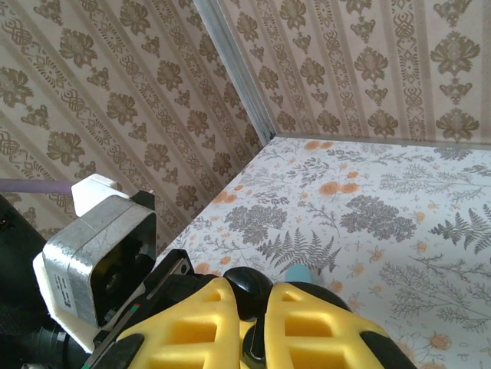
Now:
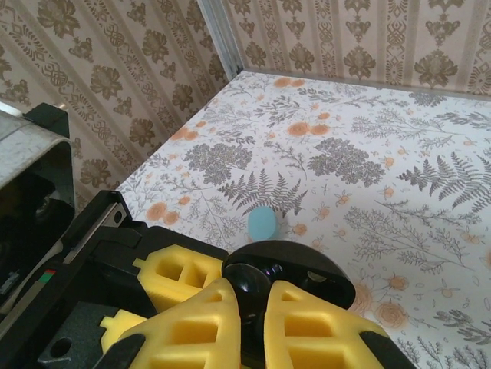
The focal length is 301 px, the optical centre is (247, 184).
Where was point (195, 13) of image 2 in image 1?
[231, 92]
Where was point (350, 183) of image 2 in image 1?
[382, 239]
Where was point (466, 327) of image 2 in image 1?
out of view
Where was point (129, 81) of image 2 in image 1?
[175, 153]
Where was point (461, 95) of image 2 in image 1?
[487, 147]
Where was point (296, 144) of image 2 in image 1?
[328, 202]
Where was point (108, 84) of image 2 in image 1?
[158, 158]
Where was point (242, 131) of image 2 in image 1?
[276, 193]
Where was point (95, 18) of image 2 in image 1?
[149, 107]
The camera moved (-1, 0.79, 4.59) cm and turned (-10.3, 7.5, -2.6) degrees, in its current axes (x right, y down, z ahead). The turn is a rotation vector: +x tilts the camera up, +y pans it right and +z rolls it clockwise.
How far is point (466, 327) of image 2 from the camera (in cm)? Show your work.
Match in image 1: out of view, so can't triangulate
Estimated depth ≈ 29.8 cm
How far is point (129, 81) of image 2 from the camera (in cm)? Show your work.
Match in image 1: (175, 153)
Lens distortion: small
With the camera's turn undone = (175, 153) rotated by (10.3, -7.5, 2.6) degrees = (131, 90)
Disparity in y = 90 - 81 = 9 px, too small to triangulate
Estimated depth ≈ 65.6 cm
